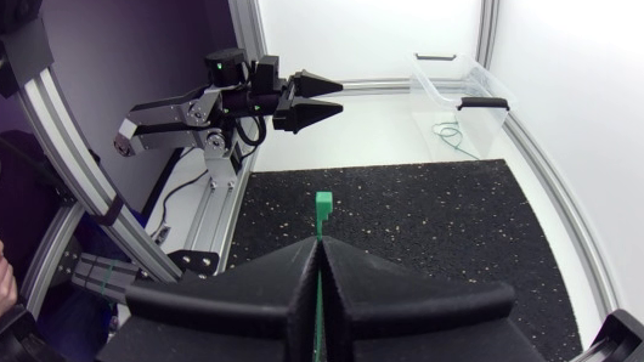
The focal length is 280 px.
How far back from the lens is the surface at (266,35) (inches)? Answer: I'd say 29.1in.
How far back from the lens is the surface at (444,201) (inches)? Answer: Around 19.3in.
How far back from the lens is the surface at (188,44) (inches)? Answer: Depth: 72.4in.
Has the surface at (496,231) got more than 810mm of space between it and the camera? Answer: Nope
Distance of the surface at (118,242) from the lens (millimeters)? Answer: Around 237mm.
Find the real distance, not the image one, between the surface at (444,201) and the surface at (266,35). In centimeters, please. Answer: Best guess: 66.9cm.
